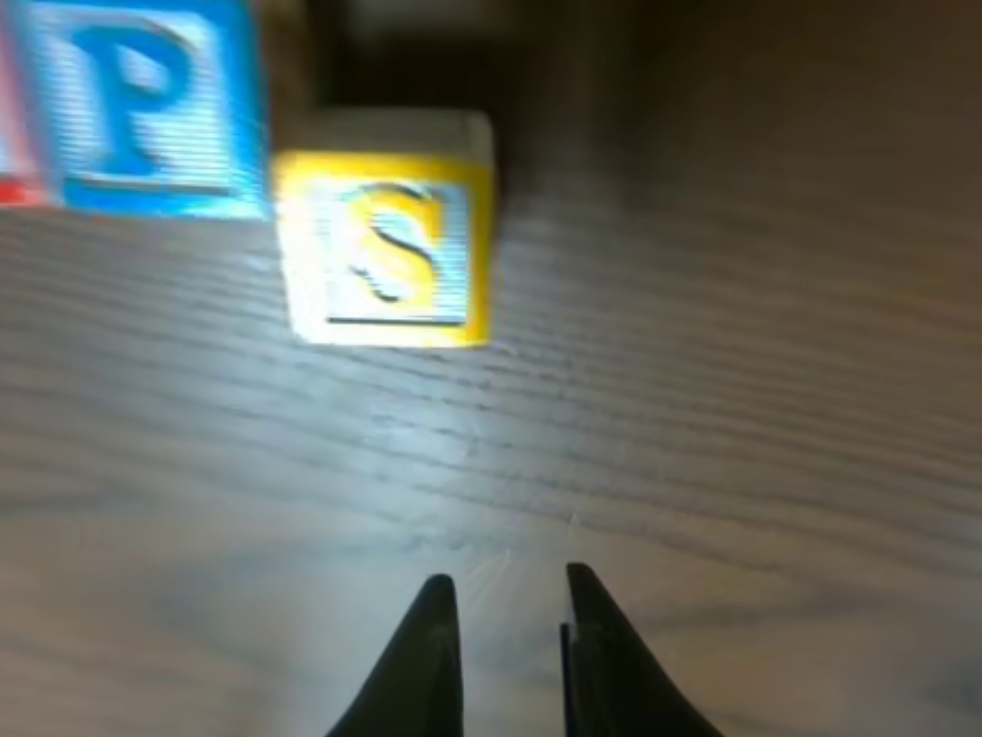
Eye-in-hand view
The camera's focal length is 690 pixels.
(1) Putting the blue-framed cube at [144, 64] and the yellow cube at [384, 183] in a lunchbox without changing their sideways order in the image, on which side does the blue-framed cube at [144, 64] end up: right or left?
Solution: Left.
(2) In 'from the camera, the blue-framed cube at [144, 64] is on the ___ of the yellow cube at [384, 183]', which option is incorrect, left or right?
Solution: Right.
